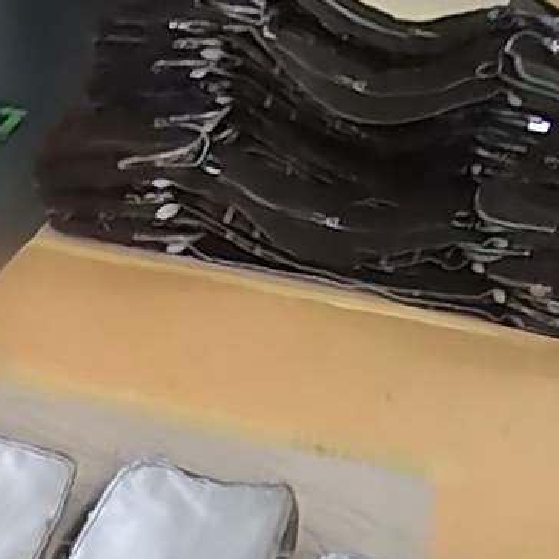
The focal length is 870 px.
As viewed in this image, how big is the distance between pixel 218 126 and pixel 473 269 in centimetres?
28.2

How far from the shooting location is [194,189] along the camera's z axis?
719mm

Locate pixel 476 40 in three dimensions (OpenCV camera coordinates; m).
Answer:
(0.198, -0.239, 0.862)

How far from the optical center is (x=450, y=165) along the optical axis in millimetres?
785

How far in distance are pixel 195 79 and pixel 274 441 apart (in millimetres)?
384

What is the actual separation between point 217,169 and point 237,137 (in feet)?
0.25

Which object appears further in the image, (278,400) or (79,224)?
(79,224)

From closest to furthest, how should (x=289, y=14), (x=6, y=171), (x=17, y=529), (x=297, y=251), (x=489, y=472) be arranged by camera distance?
(x=17, y=529), (x=489, y=472), (x=297, y=251), (x=289, y=14), (x=6, y=171)

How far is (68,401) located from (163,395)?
0.07 m

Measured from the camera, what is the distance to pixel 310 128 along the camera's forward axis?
811 mm

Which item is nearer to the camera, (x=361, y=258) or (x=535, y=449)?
(x=535, y=449)

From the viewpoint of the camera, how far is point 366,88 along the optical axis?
0.84 m

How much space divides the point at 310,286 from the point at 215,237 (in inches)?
3.59

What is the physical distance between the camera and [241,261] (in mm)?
744

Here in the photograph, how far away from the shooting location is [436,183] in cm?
79.7

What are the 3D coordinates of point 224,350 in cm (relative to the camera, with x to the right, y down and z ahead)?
(-4.3, 5.6, 68.7)

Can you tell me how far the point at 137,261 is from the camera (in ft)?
2.47

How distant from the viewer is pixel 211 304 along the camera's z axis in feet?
2.36

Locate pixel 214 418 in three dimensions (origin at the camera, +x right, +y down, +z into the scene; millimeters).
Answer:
(-45, 95, 604)

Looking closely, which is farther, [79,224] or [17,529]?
[79,224]

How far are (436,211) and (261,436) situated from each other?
0.32m

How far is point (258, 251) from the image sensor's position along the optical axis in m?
0.73

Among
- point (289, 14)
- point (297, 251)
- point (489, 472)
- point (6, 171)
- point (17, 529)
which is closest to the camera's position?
point (17, 529)
